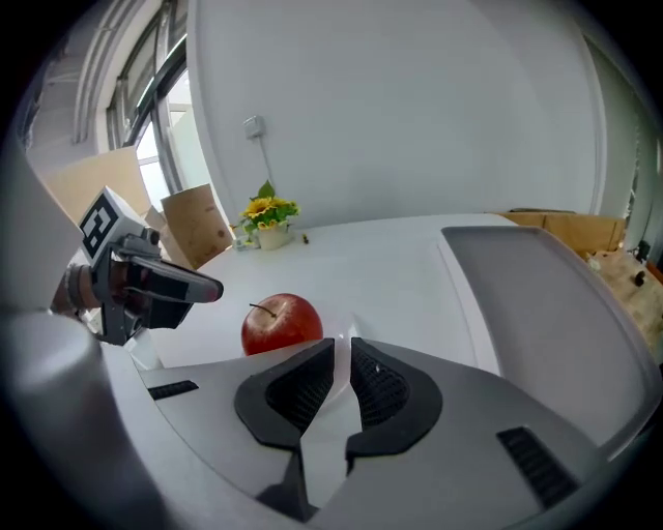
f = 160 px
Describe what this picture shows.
A wide-angle view shows a gripper in front of a red apple on a white table, with a grey tray on the right, a small pot of yellow flowers by the wall, and another device with a black-and-white marker on the left.

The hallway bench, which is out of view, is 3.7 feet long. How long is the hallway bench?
The hallway bench is 3.7 feet long.

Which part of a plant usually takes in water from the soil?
The roots usually take in water from the soil.

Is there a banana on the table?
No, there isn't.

Depth comparison between the spot at pixel 357,264 and the spot at pixel 314,235: which is farther?
The spot at pixel 314,235.

Depth estimate for the apple at 282,321, please. In centimeters, please.
Roughly 12.3 cm.

